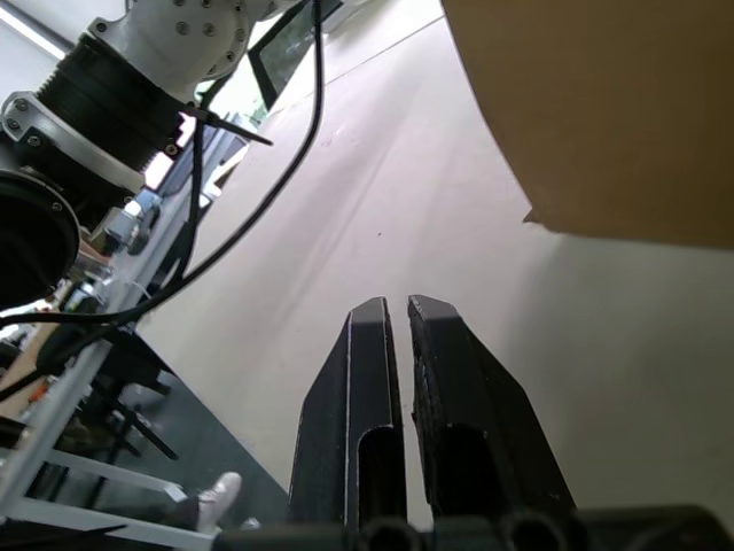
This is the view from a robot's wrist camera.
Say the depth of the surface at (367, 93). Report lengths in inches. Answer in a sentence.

The distance between the lens and the surface at (367, 93) is 16.2 in.

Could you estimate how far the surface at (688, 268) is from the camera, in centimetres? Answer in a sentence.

The surface at (688, 268) lies at roughly 13.1 cm from the camera.

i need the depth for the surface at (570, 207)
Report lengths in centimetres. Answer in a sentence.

In this image, the depth of the surface at (570, 207) is roughly 14.9 cm.

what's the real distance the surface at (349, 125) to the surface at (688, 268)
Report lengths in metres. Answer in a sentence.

The vector from the surface at (349, 125) to the surface at (688, 268) has a length of 0.318 m.

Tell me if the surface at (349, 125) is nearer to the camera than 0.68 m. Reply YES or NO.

YES

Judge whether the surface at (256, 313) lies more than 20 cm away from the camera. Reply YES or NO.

YES

